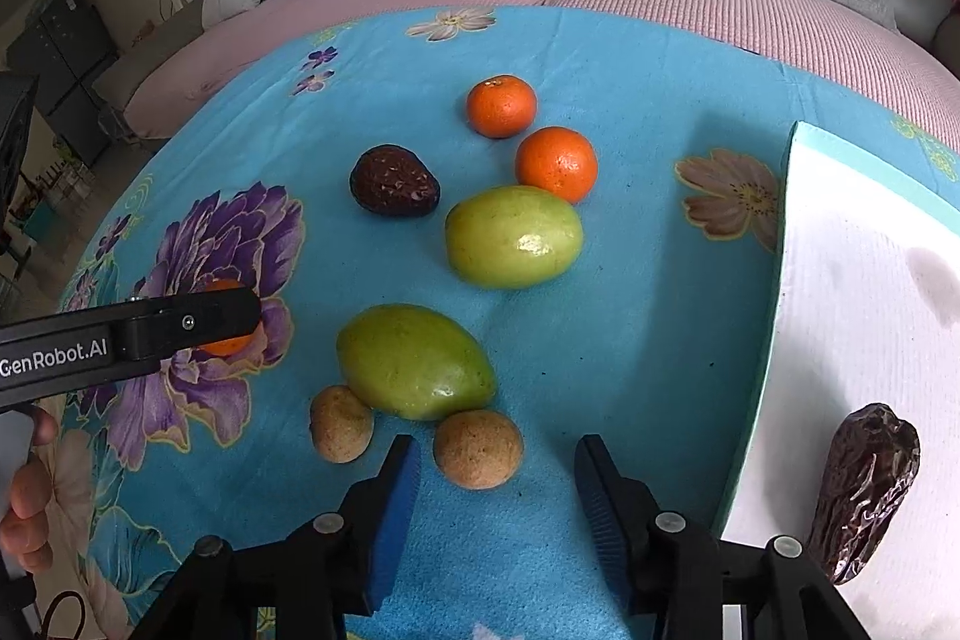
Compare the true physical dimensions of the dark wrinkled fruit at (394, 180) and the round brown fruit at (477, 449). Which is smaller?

round brown fruit

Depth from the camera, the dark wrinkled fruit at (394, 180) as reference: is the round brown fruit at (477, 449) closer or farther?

closer

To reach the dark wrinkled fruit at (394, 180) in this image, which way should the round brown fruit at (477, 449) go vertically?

up

